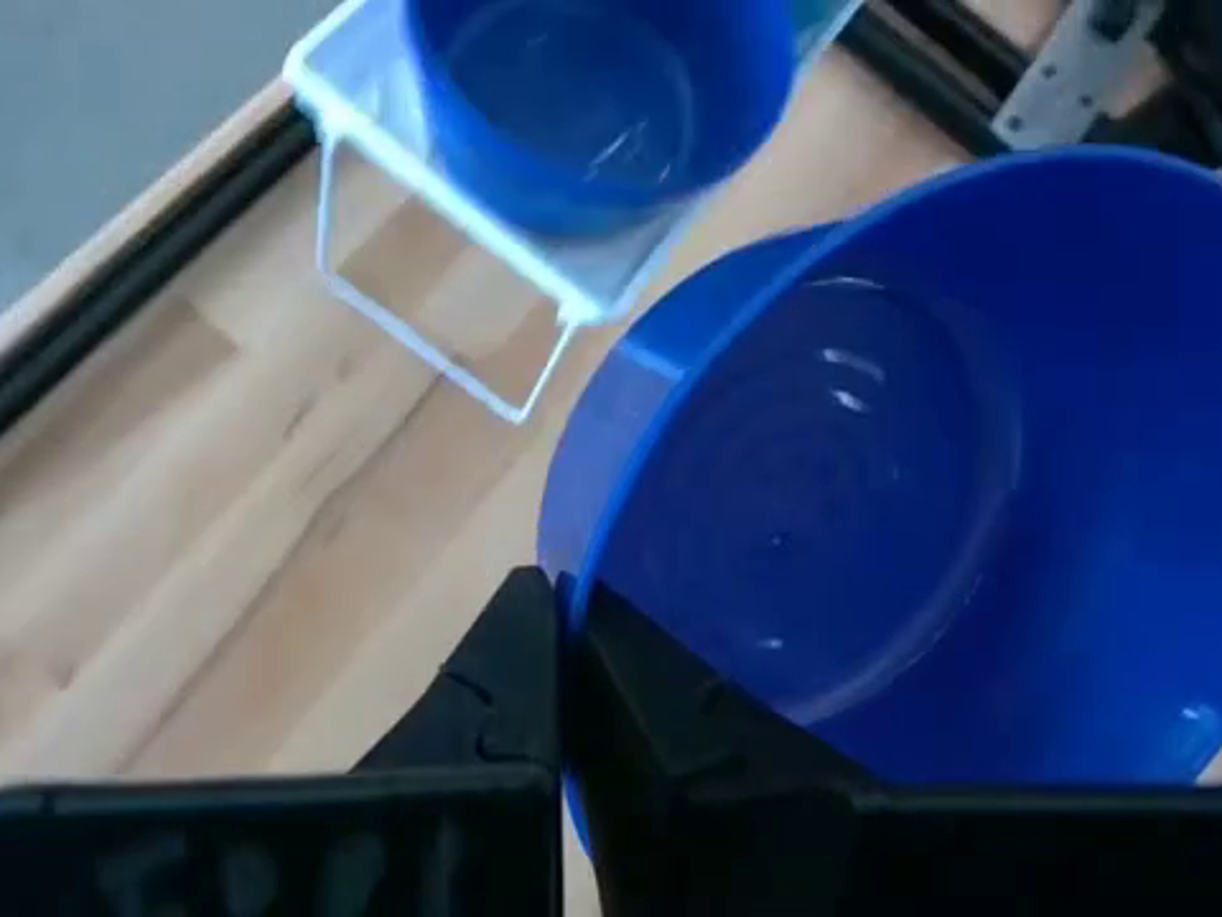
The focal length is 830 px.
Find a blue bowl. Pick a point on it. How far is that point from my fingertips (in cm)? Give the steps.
Where the fingertips would meet: pixel (569, 610), depth ≈ 11.0 cm
Blue bowl: pixel (602, 103), depth ≈ 28.2 cm
Forward = object depth - fingertip depth = 28.2 - 11.0 = 17.2 cm
Right of the fingertips ≈ 2.7 cm
Down from the fingertips ≈ -14.4 cm
Total distance = sqrt(forward^2 + right^2 + down^2) = sqrt(17.2^2 + 2.7^2 + (-14.4)^2) = 22.6 cm
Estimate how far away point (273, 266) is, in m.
0.410
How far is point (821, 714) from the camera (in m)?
0.160
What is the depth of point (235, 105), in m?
1.341
